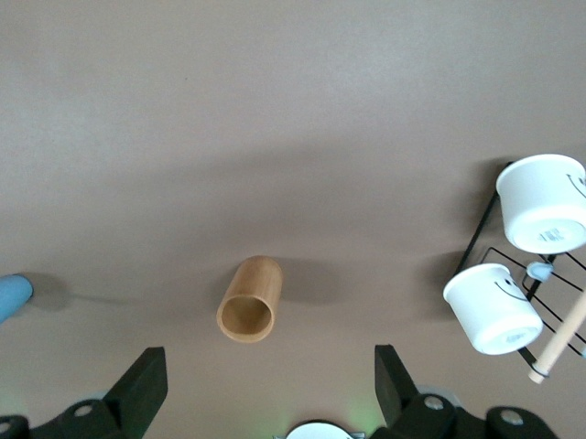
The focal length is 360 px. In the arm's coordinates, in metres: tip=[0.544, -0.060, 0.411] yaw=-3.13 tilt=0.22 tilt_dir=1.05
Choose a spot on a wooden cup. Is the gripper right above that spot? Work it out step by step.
Wooden cup: pixel (247, 311)
Where the gripper would land: (314, 181)
Gap right in the image: about -0.100 m
Gap up in the image: about -0.193 m
Image right, in the arm's axes = (cos(yaw), sin(yaw)) = (cos(-3.13), sin(-3.13)) = (-1.000, -0.012)
Image up, in the arm's axes = (-sin(yaw), cos(yaw)) = (0.012, -1.000)
Move = gap right * image right + gap up * image up = -0.100 * (-1.000, -0.012) + (-0.193) * (0.012, -1.000) = (0.098, 0.194) m
New position = tip + move = (0.544, -0.060) + (0.098, 0.194) = (0.642, 0.134) m
Distance to move = sqrt(0.098^2 + 0.194^2) = 0.217 m
Lined up (within 0.02 m)? 0.217 >= 0.02, so no
